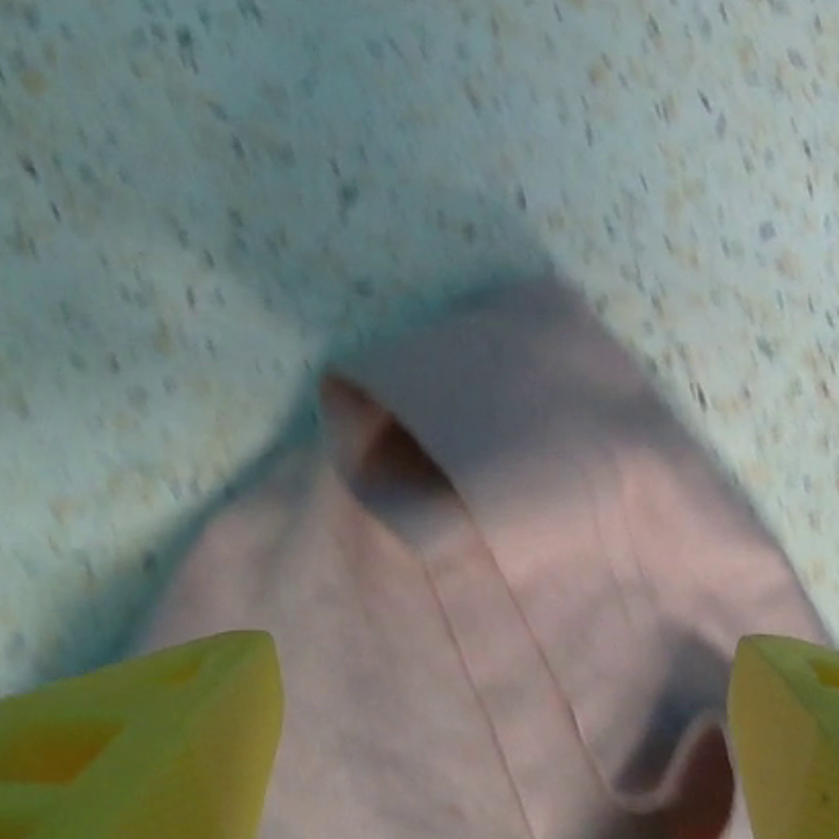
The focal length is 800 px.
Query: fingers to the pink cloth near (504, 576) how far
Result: approx. 0.060 m
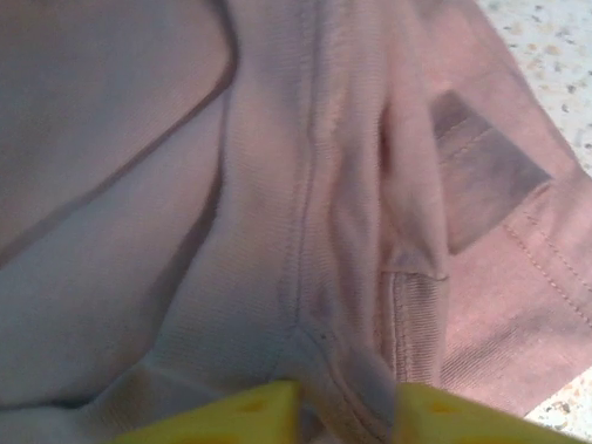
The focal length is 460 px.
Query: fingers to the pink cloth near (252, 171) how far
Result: approx. 0.054 m
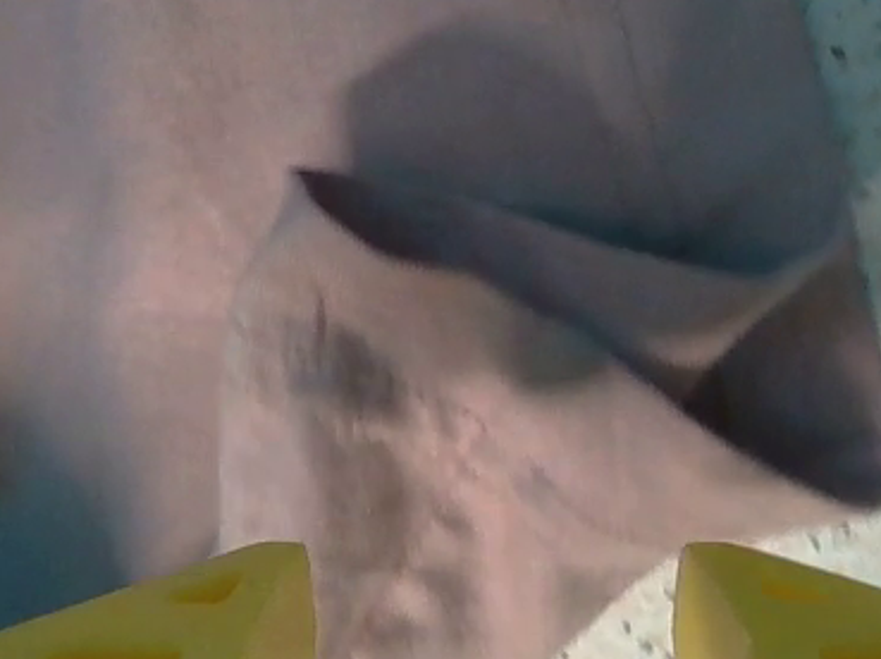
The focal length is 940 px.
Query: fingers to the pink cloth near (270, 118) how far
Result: approx. 0.076 m
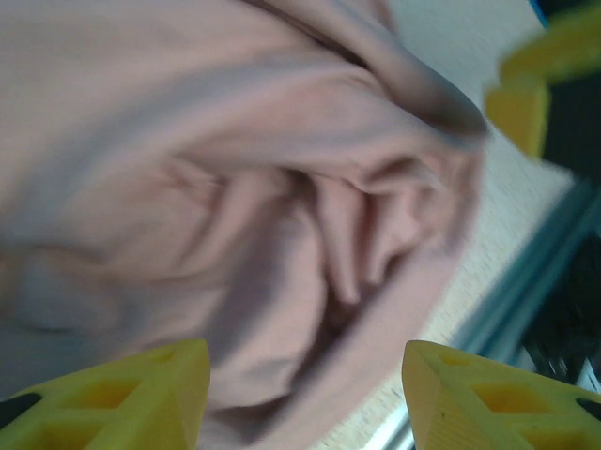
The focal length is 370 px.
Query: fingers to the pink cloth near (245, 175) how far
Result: approx. 0.137 m
